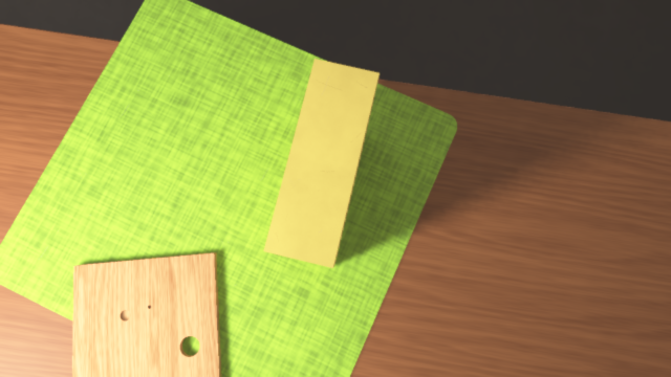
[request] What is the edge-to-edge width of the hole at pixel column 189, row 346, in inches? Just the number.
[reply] 1.0
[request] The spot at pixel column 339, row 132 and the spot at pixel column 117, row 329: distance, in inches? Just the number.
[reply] 14.8
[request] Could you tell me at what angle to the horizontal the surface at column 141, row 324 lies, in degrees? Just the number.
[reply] 0
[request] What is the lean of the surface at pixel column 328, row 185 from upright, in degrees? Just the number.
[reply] 90
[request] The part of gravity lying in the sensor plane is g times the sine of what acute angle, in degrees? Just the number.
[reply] 10
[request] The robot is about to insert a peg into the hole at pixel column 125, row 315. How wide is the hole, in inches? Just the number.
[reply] 0.5
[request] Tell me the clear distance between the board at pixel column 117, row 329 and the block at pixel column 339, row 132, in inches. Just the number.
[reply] 3.5
